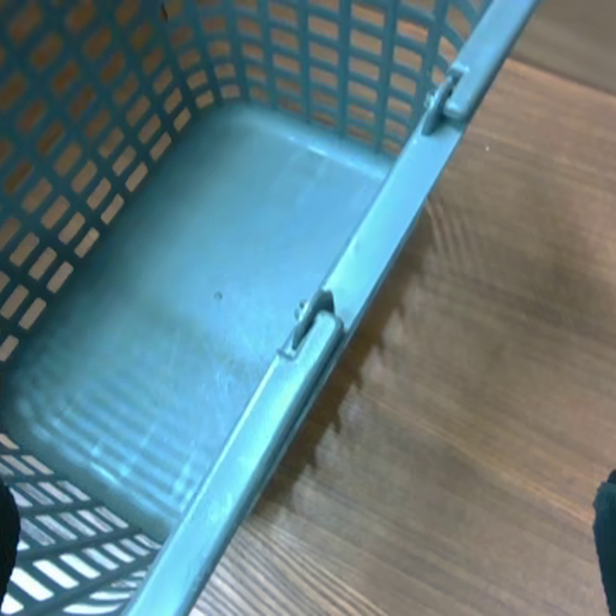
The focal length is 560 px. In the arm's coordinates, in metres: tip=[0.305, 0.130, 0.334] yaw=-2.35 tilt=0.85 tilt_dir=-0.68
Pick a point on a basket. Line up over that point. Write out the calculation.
Basket: at (94, 189)
Spot straight below the gripper: (353, 529)
Error right in the picture ≈ -0.202 m
Error up in the picture ≈ 0.253 m
Picture right, in the arm's axes = (cos(yaw), sin(yaw)) = (cos(-2.35), sin(-2.35)) = (-0.703, -0.711)
Picture up, in the arm's axes = (-sin(yaw), cos(yaw)) = (0.711, -0.703)
Move = error right · picture right + error up · picture up = -0.202 · (-0.703, -0.711) + 0.253 · (0.711, -0.703) = (0.322, -0.034) m
New position = tip + move = (0.305, 0.130) + (0.322, -0.034) = (0.627, 0.096) m
Length of the move = √(0.322² + (-0.034)²) = 0.324 m
Lined up already (within 0.02 m)? 0.324 ≥ 0.02, so no
